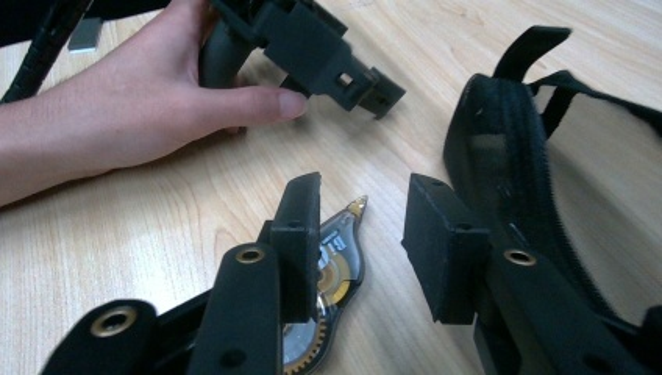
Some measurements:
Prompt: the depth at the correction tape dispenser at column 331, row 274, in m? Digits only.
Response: 0.160

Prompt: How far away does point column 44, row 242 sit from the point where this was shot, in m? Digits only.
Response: 0.182

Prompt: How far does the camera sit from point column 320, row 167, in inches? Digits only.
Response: 8.4

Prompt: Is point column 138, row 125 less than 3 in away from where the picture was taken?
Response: Nope.

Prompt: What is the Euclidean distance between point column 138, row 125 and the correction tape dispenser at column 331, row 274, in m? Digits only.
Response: 0.119

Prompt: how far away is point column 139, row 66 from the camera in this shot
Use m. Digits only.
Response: 0.166

